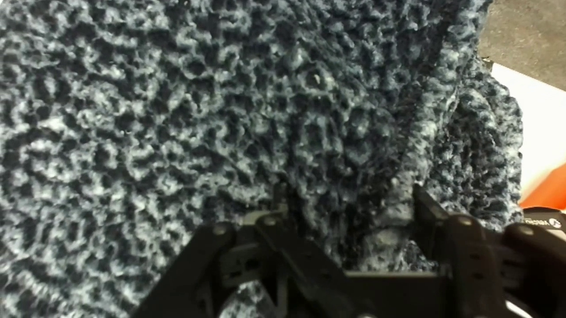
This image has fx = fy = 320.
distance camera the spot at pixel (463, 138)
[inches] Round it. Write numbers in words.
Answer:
Nine inches.
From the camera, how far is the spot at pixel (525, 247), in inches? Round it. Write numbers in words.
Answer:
Four inches.
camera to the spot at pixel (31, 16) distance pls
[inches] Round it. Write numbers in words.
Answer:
Seven inches.
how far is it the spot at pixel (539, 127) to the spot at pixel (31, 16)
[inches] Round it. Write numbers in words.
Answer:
Seventeen inches.
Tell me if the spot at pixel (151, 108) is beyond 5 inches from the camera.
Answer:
Yes.
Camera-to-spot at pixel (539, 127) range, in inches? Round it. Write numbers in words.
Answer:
Thirteen inches.
